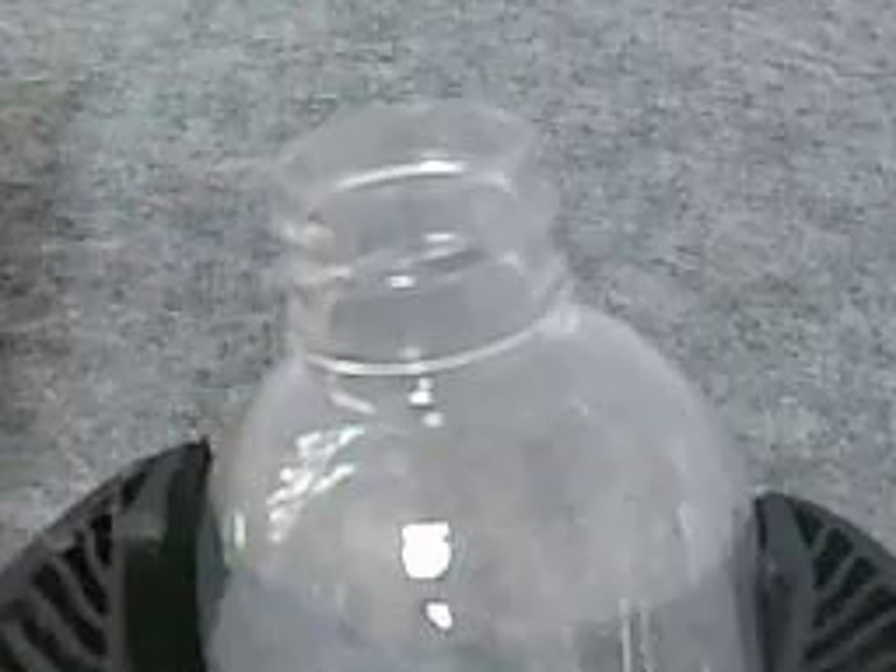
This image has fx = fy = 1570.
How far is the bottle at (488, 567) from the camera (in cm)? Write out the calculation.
True size ~ 4.1 cm
Edge pixels: (222, 567), (750, 567)
Size in the image = 750 - 222 = 528 px
Distance = focal length * true size / size in the image = 1570 * 4.1 / 528 = 12.2 cm
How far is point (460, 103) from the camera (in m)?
0.366
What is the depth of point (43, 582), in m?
0.110
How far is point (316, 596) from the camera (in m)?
0.122
